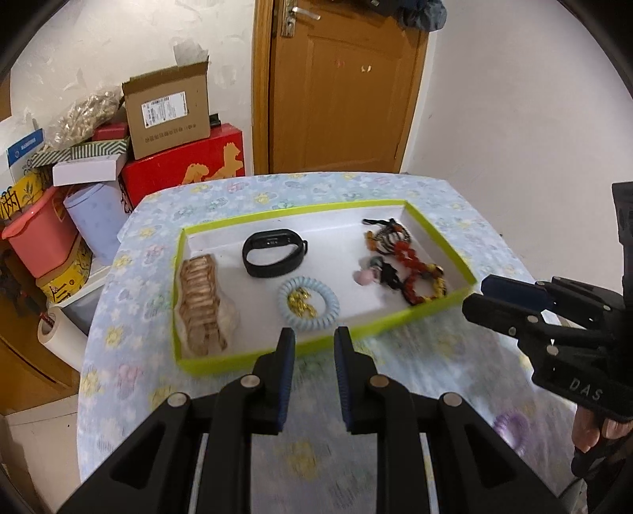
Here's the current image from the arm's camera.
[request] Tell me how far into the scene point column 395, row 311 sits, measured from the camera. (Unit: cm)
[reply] ~21.7 cm.
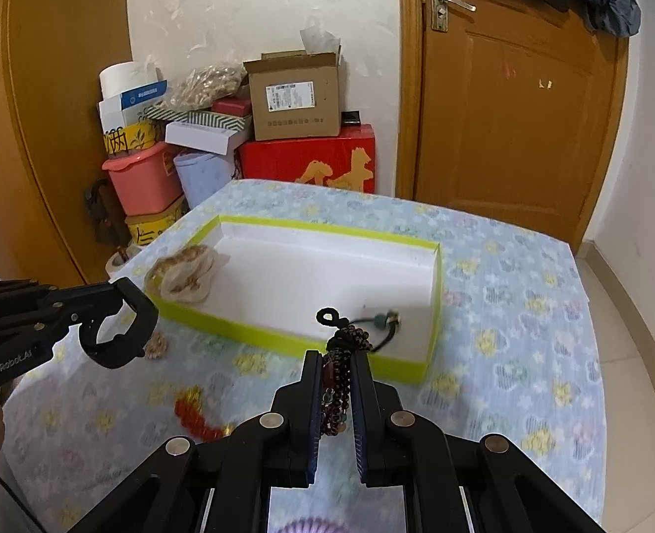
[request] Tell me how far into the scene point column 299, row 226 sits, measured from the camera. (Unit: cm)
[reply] ~35.1 cm.
